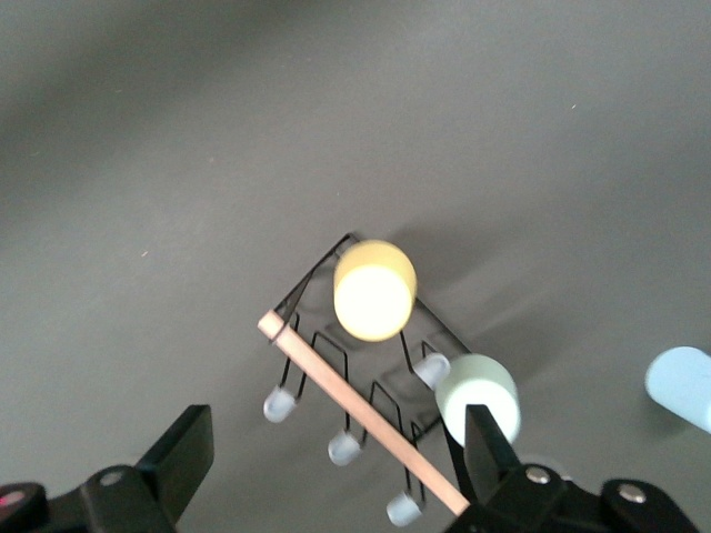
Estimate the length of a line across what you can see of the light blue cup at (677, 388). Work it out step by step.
Real size ≈ 7.7 cm
Opposite edges: (677, 347), (677, 415)
Size in the image = 415 - 347 = 68 px
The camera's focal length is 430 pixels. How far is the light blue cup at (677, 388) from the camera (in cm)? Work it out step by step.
Distance from the camera = focal length * real size / size in the image = 430 * 7.7 / 68 = 48.7 cm
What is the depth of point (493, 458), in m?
0.115
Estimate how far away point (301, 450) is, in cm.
51.9
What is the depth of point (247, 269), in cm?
47.4
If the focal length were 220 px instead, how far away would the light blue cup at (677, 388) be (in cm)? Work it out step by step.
Distance from the camera = focal length * real size / size in the image = 220 * 7.7 / 68 = 24.9 cm
